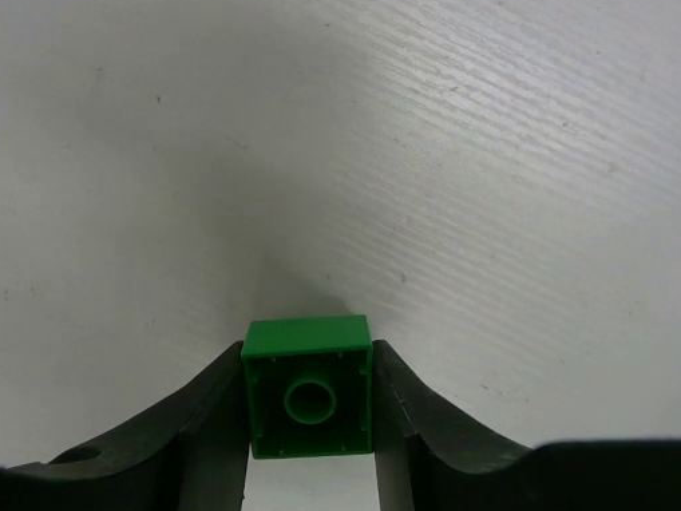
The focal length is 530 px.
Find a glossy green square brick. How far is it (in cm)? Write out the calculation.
Position in the image: (307, 365)
Edges: (305, 318), (313, 456)
Apparent span = sqrt((313 - 305)^2 + (456 - 318)^2) = 138 px
True span ≈ 3.6 cm
Depth = focal length * true span / apparent span = 530 * 3.6 / 138 = 13.8 cm
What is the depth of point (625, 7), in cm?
12.7
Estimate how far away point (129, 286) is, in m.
0.15
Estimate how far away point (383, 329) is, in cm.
15.7
